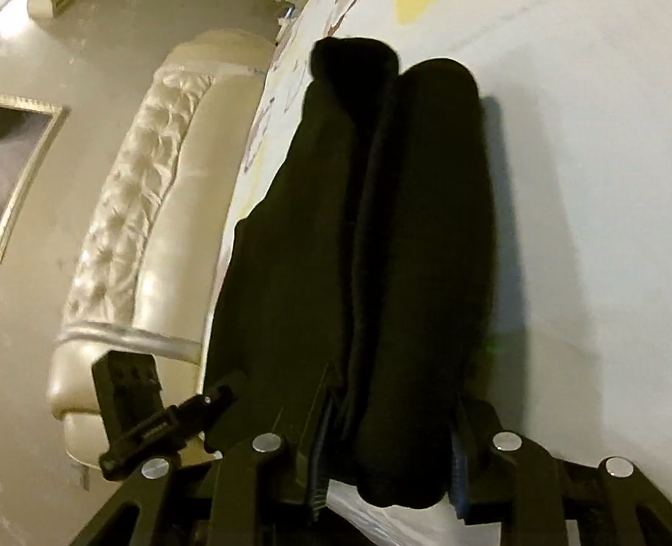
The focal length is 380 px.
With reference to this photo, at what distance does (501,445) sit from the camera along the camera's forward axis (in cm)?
7.0

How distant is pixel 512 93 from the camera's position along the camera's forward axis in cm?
12.6

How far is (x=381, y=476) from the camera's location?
0.298 ft

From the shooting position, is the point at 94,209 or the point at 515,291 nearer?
the point at 515,291

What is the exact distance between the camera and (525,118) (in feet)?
0.388

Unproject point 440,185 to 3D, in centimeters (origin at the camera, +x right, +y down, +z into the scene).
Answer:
(3.2, -2.7, 11.2)

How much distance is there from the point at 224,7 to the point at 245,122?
1379 millimetres

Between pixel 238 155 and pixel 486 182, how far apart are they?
4.620ft

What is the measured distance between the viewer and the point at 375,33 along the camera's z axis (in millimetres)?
311

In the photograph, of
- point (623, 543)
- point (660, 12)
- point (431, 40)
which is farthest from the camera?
point (431, 40)

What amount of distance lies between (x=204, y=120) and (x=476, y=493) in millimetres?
1618

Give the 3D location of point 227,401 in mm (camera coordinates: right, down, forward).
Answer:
(-90, 102, 284)

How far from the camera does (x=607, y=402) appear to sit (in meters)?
0.070

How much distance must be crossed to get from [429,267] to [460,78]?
77 millimetres

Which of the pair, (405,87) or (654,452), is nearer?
(654,452)

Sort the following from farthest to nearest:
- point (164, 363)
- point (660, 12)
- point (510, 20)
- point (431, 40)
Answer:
point (164, 363), point (431, 40), point (510, 20), point (660, 12)

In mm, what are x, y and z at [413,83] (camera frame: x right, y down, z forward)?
(27, -72, 127)

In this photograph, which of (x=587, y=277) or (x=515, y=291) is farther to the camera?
(x=515, y=291)

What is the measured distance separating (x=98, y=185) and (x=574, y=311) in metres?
1.822

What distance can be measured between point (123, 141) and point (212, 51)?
0.605m

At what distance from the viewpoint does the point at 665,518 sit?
0.038m

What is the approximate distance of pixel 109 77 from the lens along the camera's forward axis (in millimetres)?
1602

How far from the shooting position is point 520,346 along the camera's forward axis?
0.103m
